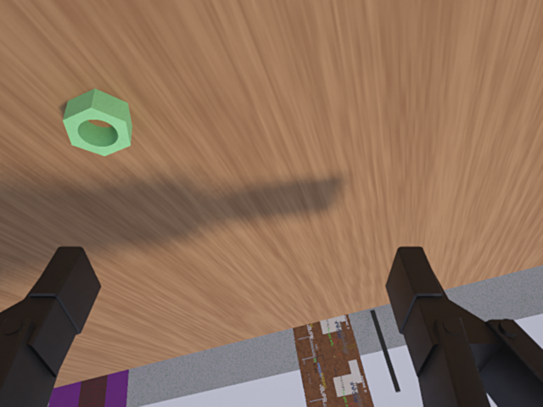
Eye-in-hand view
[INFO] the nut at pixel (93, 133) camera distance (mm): 110
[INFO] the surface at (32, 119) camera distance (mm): 107
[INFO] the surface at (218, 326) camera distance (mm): 283
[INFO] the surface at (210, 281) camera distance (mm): 215
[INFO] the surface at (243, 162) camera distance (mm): 136
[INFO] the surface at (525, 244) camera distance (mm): 244
